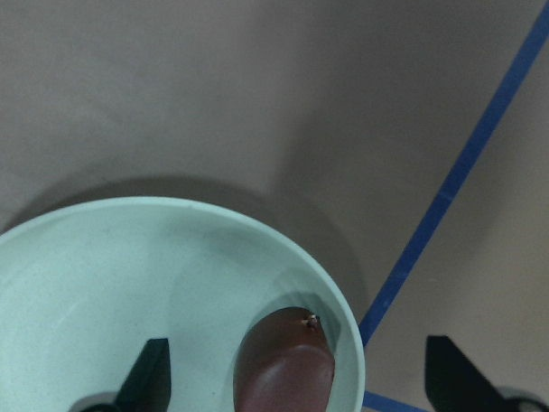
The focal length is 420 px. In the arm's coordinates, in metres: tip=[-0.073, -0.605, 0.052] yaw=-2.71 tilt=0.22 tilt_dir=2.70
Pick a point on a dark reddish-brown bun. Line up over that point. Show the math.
Dark reddish-brown bun: pixel (284, 367)
Going straight down, the gripper lands at: (274, 290)
Offset right in the image ≈ -0.002 m
Offset up in the image ≈ -0.018 m
Image right, in the arm's axes = (cos(yaw), sin(yaw)) = (cos(-2.71), sin(-2.71)) = (-0.908, -0.418)
Image up, in the arm's axes = (-sin(yaw), cos(yaw)) = (0.418, -0.908)
Move = offset right · image right + offset up · image up = -0.002 · (-0.908, -0.418) + (-0.018) · (0.418, -0.908) = (-0.006, 0.017) m
Target = tip + move = (-0.073, -0.605) + (-0.006, 0.017) = (-0.079, -0.588) m
Distance to move = √((-0.006)² + 0.017²) = 0.018 m
Already lined up (within 0.02 m)? 0.018 < 0.02, so yes
